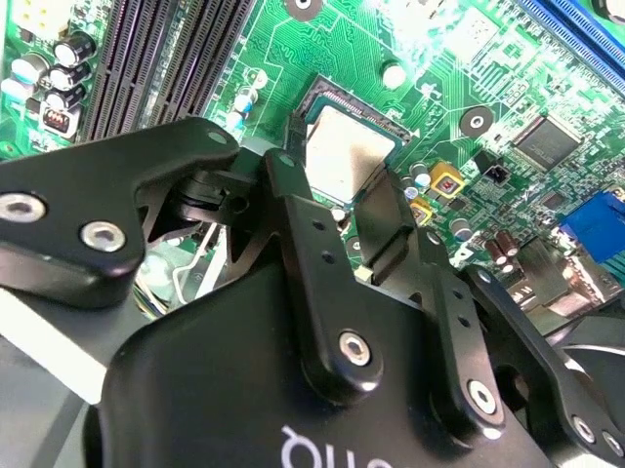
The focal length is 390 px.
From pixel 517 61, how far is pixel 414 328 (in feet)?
0.329

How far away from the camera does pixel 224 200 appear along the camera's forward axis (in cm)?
11.1

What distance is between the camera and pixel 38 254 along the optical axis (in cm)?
5.7

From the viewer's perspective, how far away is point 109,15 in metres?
0.119

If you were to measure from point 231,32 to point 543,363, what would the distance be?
0.130 m

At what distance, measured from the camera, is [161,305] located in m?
0.203

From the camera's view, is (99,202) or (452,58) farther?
(452,58)

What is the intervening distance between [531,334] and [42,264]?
114 mm

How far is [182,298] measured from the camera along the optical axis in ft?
0.636

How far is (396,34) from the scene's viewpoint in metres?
0.126

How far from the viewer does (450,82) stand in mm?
135

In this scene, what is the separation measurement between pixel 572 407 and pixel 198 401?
85 mm

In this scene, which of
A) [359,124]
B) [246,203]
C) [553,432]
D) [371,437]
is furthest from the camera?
[359,124]

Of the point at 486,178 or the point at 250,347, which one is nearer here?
the point at 250,347

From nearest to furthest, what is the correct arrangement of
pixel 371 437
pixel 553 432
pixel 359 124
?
pixel 371 437
pixel 553 432
pixel 359 124

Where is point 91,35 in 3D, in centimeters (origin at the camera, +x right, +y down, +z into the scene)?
(-7.4, -6.6, 12.9)

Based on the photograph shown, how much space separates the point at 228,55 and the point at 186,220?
2.30 inches

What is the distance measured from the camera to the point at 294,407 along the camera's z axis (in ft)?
0.197

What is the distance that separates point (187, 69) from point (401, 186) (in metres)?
0.091

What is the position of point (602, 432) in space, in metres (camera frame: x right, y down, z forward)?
(0.067, 0.046, 0.088)

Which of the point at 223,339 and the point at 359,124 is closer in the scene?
the point at 223,339

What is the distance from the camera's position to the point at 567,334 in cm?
14.1

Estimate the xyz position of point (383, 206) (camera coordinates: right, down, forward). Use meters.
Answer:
(0.027, -0.010, 0.142)
